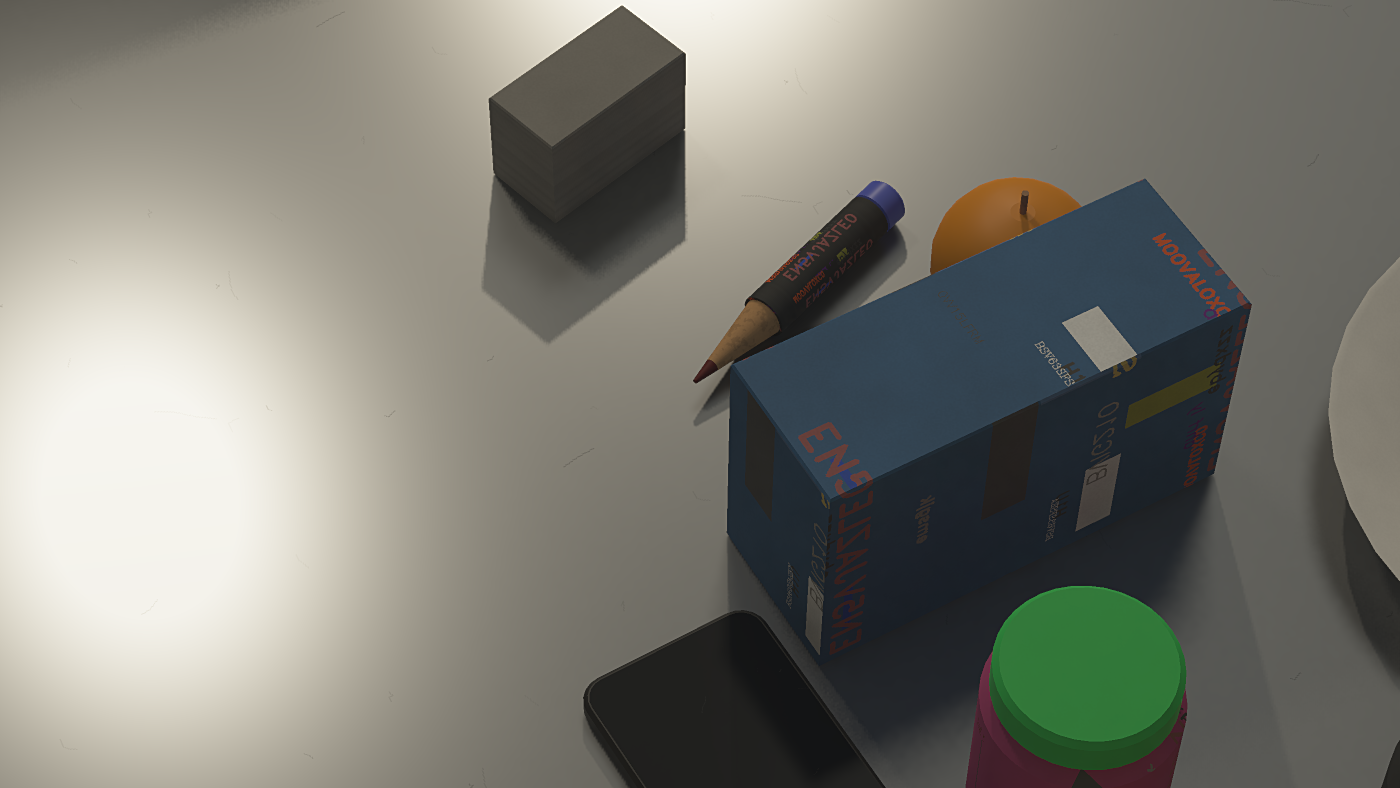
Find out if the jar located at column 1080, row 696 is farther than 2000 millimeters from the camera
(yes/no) No.
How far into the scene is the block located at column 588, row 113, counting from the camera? 1196 millimeters.
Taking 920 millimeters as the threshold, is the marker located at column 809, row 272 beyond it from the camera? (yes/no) Yes.
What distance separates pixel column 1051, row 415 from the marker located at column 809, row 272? 152 millimeters.
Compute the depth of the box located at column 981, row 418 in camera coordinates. 1049 millimeters.
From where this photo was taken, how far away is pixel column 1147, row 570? 1131 millimeters.
